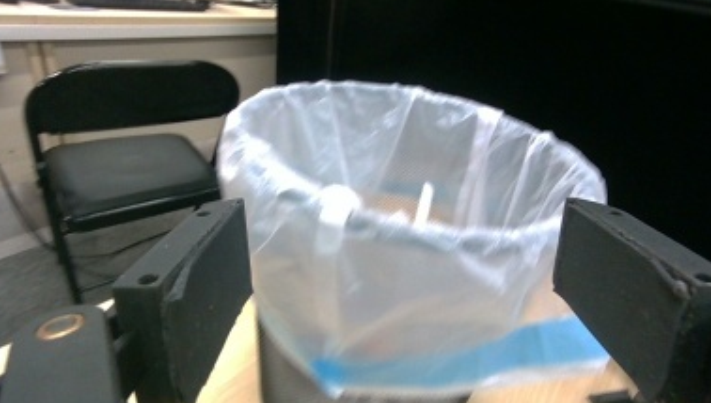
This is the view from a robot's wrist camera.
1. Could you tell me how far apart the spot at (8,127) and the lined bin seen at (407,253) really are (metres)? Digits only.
1.484
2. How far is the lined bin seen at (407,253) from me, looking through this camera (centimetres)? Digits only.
17.4
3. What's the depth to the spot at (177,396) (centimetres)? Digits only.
6.8
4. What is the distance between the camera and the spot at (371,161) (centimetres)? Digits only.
38.0
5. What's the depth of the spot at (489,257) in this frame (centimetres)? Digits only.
17.4
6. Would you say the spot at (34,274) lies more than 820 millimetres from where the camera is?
Yes.
